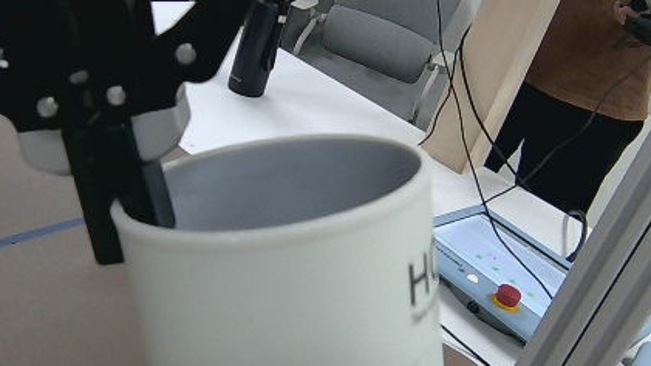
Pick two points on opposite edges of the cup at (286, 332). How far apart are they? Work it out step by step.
Real span ~ 8.4 cm
Edge pixels: (144, 343), (438, 322)
Span in pixels = sqrt((438 - 144)**2 + (343 - 322)**2) = 295 px
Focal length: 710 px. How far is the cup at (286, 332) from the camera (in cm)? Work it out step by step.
Distance from the camera = focal length * real span / span in pixels = 710 * 8.4 / 295 = 20.2 cm
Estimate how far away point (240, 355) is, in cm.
18.6
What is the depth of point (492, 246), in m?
1.021
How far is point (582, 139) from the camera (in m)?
1.535
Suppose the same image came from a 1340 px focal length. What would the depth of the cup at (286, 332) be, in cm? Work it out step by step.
Distance from the camera = focal length * real span / span in pixels = 1340 * 8.4 / 295 = 38.2 cm
